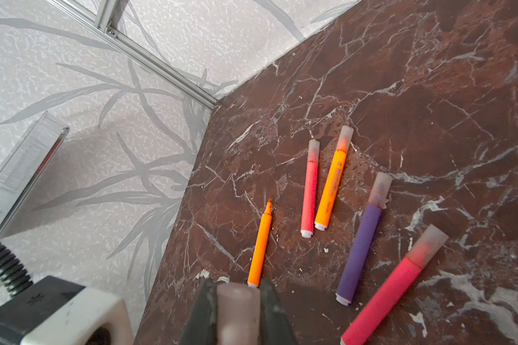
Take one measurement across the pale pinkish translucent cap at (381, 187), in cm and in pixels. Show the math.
Physical span ≈ 3.4 cm
Edges: (376, 205), (386, 173)
Span in the image = sqrt((386 - 376)^2 + (205 - 173)^2) = 34 px
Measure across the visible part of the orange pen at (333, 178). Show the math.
Physical span ≈ 13.4 cm
Edges: (319, 229), (348, 125)
Span in the image = sqrt((348 - 319)^2 + (229 - 125)^2) = 108 px
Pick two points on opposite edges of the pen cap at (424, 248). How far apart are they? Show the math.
Physical span ≈ 3.4 cm
Edges: (413, 262), (440, 230)
Span in the image = sqrt((440 - 413)^2 + (262 - 230)^2) = 42 px
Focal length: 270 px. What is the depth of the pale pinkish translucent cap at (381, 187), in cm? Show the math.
Distance from the camera = focal length * physical span / span in the image = 270 * 3.4 / 34 = 27.0 cm
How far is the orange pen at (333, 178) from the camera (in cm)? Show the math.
Distance from the camera = focal length * physical span / span in the image = 270 * 13.4 / 108 = 33.5 cm
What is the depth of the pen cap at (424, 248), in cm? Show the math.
Distance from the camera = focal length * physical span / span in the image = 270 * 3.4 / 42 = 21.9 cm
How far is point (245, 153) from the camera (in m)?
0.582
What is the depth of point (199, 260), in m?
0.537
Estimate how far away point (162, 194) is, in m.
0.783
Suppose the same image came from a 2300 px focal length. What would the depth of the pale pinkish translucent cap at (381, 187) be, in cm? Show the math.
Distance from the camera = focal length * physical span / span in the image = 2300 * 3.4 / 34 = 230.0 cm
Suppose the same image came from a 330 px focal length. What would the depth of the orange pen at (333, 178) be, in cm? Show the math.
Distance from the camera = focal length * physical span / span in the image = 330 * 13.4 / 108 = 40.9 cm
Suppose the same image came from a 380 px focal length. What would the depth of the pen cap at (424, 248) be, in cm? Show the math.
Distance from the camera = focal length * physical span / span in the image = 380 * 3.4 / 42 = 30.8 cm
